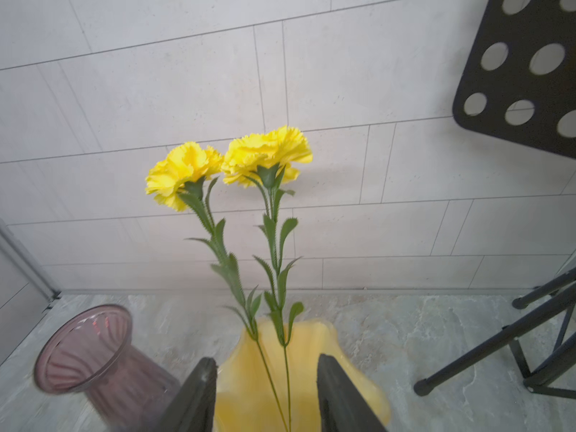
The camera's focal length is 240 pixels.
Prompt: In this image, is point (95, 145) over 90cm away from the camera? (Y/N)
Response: N

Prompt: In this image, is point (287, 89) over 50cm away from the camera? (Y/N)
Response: N

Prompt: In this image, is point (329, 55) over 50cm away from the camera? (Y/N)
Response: N

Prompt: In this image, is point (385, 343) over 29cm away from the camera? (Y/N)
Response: Y

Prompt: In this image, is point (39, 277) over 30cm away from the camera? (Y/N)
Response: Y

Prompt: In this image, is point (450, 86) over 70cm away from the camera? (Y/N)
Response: N

